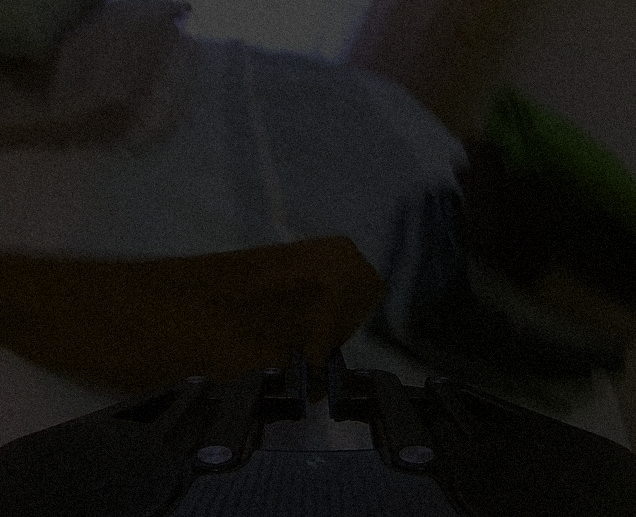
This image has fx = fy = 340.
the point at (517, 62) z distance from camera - 108.5 cm.
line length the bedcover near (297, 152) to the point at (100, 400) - 46.7 cm.
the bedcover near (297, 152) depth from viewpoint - 54.5 cm.
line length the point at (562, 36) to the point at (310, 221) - 137.7 cm.
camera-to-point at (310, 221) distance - 44.0 cm.
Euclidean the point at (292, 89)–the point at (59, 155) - 54.1 cm.
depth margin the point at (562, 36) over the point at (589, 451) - 83.6 cm.
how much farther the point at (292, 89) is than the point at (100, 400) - 56.3 cm.
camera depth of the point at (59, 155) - 36.6 cm.
